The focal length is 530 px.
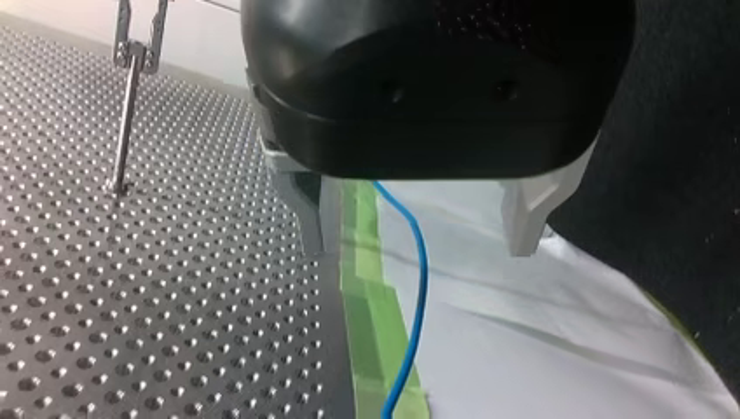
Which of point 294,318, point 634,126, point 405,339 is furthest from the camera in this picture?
point 634,126

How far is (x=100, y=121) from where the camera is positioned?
54.1 cm

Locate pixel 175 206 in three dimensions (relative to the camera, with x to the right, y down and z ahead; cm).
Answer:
(-17.2, -1.6, 45.6)

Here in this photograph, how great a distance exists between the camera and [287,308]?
38.7cm

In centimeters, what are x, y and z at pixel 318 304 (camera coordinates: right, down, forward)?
(-4.4, 6.0, 40.5)

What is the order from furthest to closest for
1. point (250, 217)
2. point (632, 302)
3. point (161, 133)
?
point (632, 302)
point (161, 133)
point (250, 217)

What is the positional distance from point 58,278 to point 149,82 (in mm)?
423

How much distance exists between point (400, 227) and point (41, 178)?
0.337 m

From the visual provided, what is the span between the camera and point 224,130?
2.095 ft

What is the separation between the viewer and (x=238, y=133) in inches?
25.50

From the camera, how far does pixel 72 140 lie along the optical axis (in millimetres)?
490

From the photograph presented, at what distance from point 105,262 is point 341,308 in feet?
0.553

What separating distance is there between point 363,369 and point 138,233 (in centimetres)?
19.8

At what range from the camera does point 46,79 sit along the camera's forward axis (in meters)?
0.585

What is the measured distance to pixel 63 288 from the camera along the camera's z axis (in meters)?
0.328

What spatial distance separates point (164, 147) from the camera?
0.543m

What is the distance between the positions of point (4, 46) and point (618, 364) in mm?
758

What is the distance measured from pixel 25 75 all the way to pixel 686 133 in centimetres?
75.4

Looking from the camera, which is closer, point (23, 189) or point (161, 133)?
point (23, 189)

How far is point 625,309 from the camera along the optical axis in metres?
0.620

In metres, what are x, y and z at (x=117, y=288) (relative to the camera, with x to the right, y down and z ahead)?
(-0.167, 0.041, 0.344)

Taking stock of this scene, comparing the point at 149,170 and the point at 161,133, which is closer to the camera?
the point at 149,170

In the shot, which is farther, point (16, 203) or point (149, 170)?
point (149, 170)
